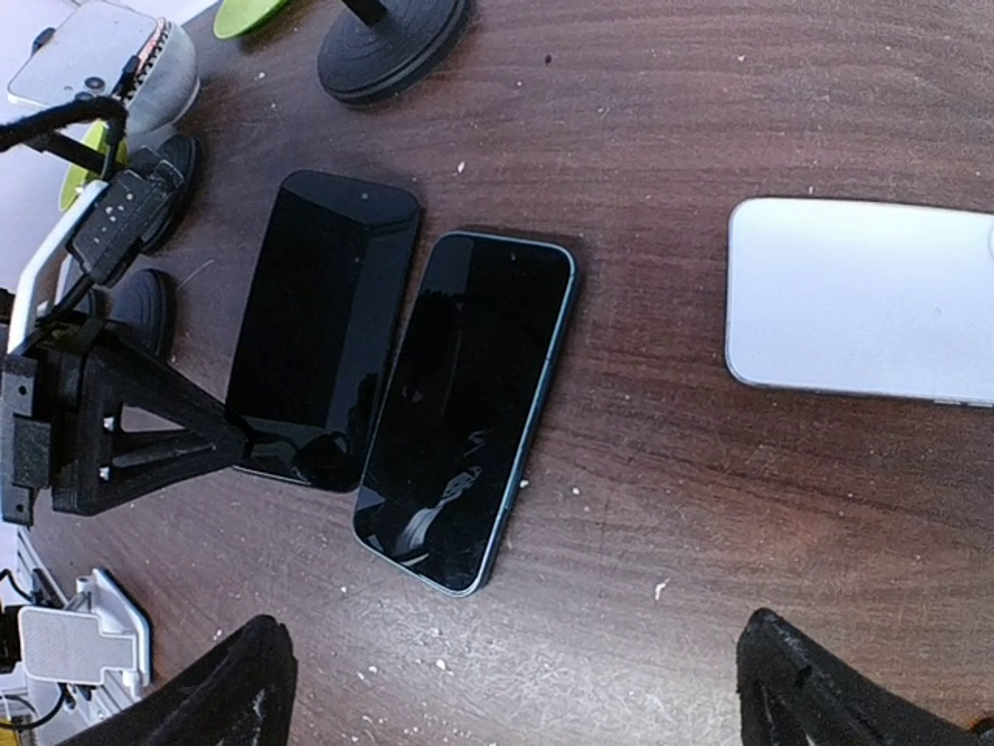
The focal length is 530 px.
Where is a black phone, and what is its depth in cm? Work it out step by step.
Location: (471, 376)
Edges: (410, 573), (513, 240)
Size in the image = sqrt((513 - 410)**2 + (573 - 240)**2) = 349 px
Real size ~ 14.7 cm
Depth = focal length * real size / size in the image = 530 * 14.7 / 349 = 22.3 cm
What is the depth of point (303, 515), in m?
0.250
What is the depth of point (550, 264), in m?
0.205
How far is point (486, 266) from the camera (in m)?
0.218
